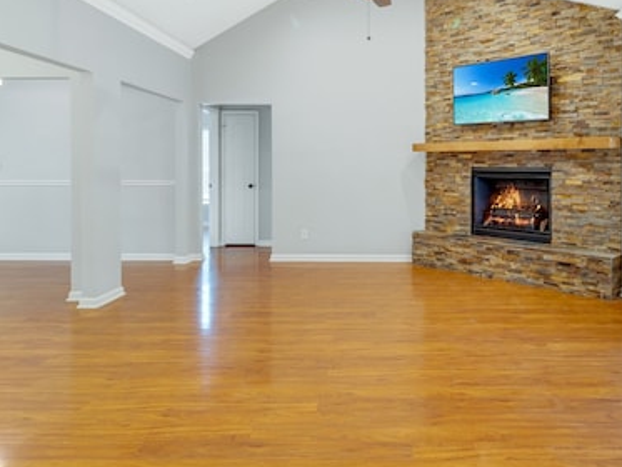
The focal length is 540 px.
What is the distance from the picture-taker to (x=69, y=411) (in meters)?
3.01

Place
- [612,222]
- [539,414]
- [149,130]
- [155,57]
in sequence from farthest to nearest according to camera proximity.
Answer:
[149,130] > [155,57] > [612,222] > [539,414]

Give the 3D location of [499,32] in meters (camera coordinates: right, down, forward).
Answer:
(2.18, -2.32, 5.88)

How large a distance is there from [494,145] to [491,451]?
4079mm

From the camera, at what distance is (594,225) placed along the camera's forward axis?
16.9ft

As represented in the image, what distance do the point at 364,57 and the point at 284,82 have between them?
3.68ft

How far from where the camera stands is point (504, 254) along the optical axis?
228 inches

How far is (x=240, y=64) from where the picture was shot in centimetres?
726

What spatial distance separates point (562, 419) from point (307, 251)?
16.3 ft

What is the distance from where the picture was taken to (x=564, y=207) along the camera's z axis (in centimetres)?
540

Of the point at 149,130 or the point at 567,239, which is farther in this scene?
the point at 149,130

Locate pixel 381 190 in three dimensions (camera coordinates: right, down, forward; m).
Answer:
(0.94, -0.57, 7.07)

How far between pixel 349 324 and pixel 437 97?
11.8 ft

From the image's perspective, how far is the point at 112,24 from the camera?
5.20 metres

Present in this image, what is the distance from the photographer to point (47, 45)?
169 inches

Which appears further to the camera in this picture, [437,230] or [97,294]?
[437,230]

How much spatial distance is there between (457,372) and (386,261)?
12.8ft

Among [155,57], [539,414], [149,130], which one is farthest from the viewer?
[149,130]

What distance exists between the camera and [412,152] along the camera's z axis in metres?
6.95

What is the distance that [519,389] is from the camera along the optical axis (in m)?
2.98

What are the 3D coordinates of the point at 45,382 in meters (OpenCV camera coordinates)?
(-1.52, 0.85, 3.43)

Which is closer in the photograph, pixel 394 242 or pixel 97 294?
pixel 97 294

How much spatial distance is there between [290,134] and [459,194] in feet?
7.78
